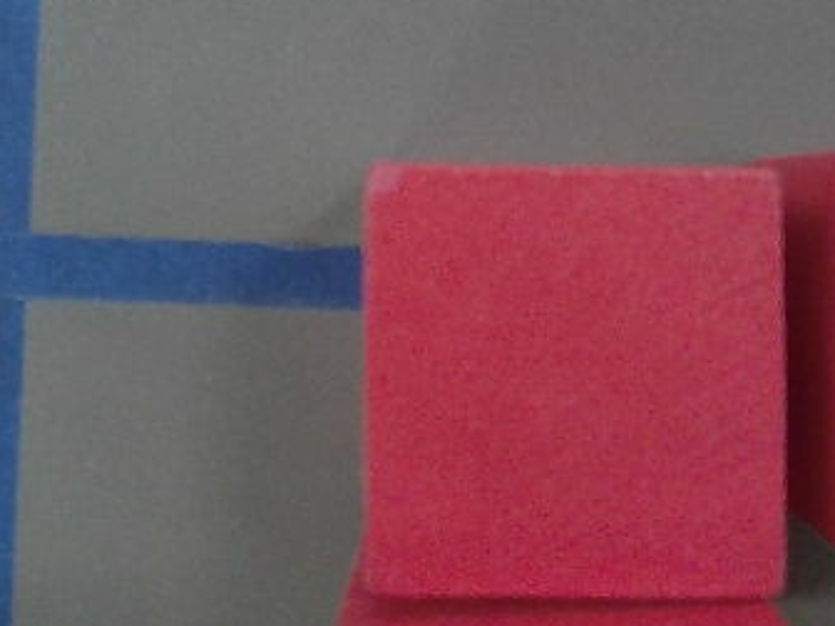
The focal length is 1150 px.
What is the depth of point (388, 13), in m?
0.185
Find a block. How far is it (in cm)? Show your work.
Location: (577, 321)
Edge pixels: (574, 170), (574, 597)
Size in the image = 597 - 170 = 427 px
Physical size ~ 4.9 cm
Depth = focal length * physical size / size in the image = 1150 * 4.9 / 427 = 13.2 cm
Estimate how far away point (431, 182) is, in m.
0.133
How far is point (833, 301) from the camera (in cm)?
14.5
